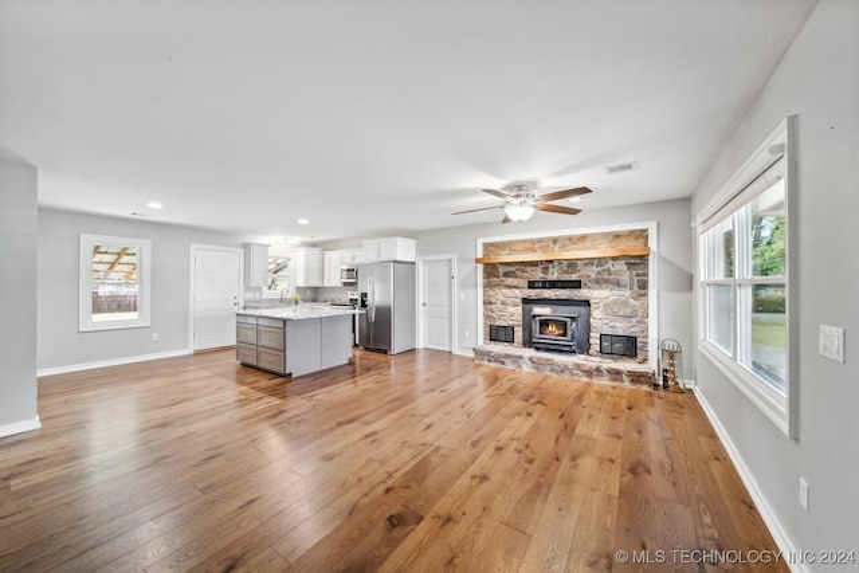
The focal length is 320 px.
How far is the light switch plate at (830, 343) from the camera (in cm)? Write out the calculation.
Endpoints: (832, 325), (832, 360)
Physical size ≈ 13.6 cm
Size in pixels = 360 - 325 = 35 px
Depth = focal length · physical size / size in pixels = 320 · 13.6 / 35 = 124.3 cm
